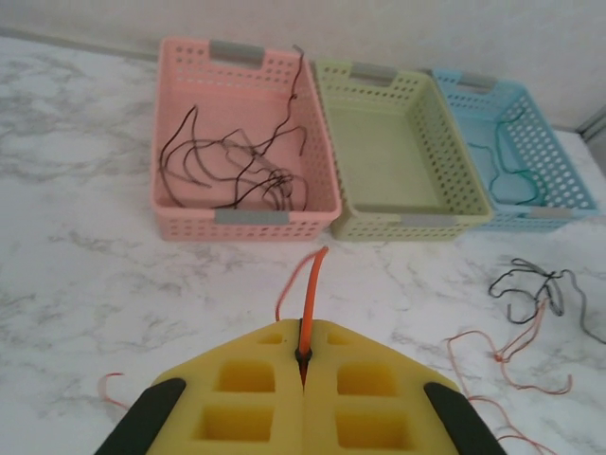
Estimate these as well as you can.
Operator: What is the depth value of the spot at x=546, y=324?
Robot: 0.526 meters
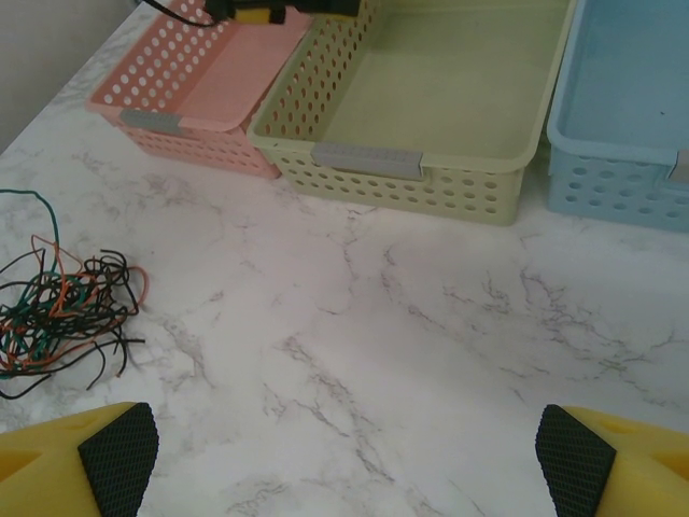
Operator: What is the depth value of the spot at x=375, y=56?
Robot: 0.456 meters
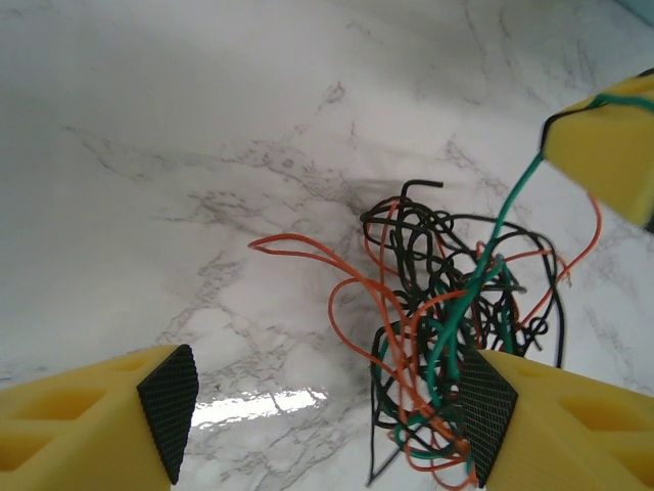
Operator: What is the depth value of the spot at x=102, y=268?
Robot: 0.144 meters
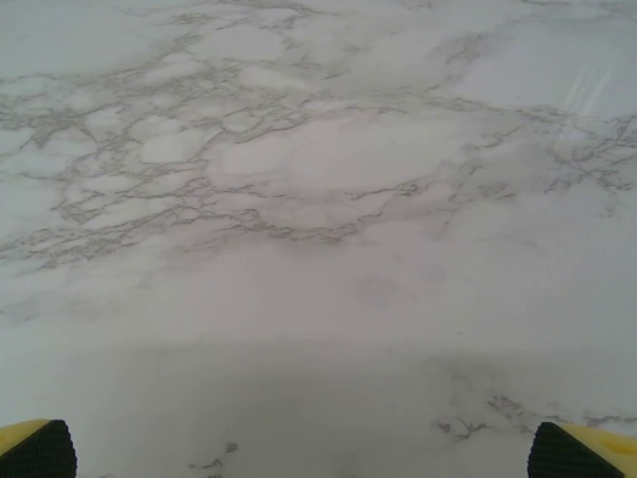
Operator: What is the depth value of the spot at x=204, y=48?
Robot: 0.293 meters
